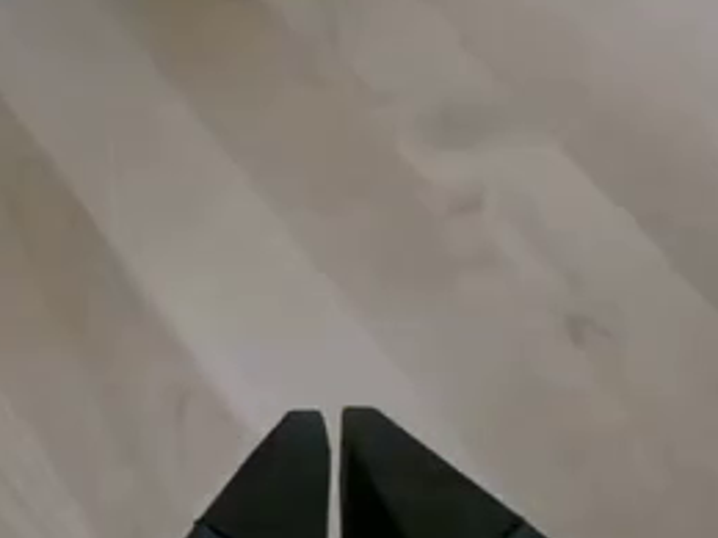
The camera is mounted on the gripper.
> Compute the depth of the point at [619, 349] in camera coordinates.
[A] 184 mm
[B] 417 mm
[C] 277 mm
C
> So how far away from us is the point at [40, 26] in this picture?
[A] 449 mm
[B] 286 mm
B
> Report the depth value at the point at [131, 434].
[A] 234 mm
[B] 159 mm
A
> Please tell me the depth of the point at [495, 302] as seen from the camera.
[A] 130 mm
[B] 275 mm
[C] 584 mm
B
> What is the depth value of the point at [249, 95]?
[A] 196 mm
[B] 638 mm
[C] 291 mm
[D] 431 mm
C
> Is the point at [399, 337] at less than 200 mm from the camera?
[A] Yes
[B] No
B
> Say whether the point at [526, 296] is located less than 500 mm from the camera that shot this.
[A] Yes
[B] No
A
